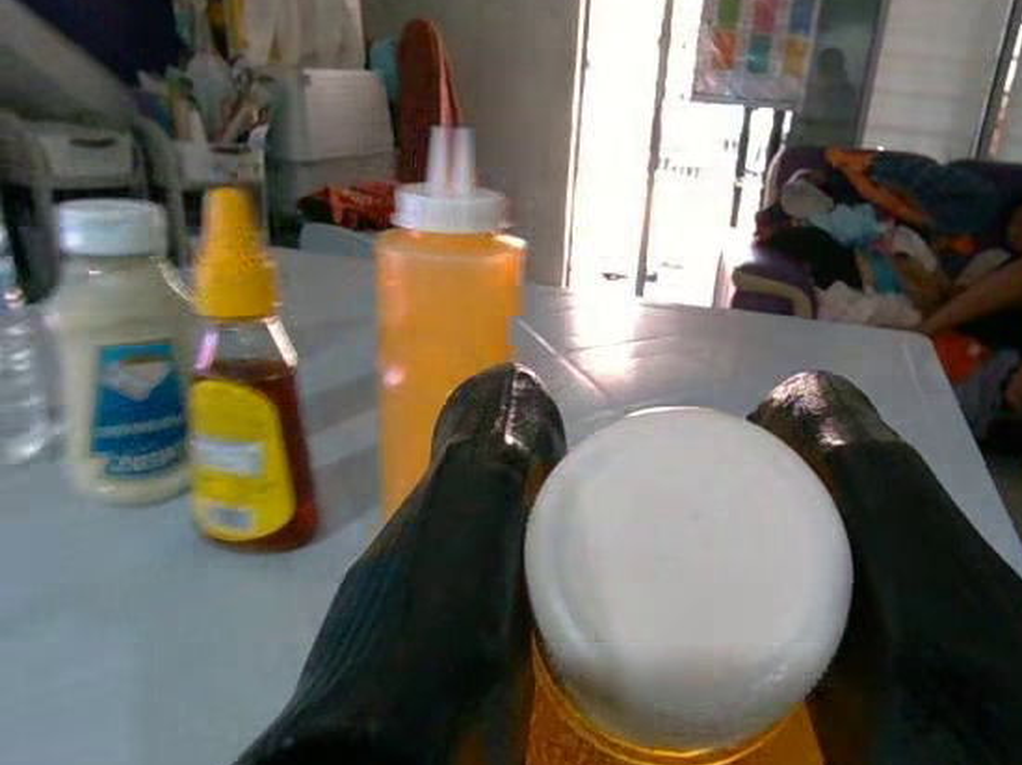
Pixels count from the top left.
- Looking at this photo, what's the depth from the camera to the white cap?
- Around 6.3 cm
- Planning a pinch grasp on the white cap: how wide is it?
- Around 2.7 cm
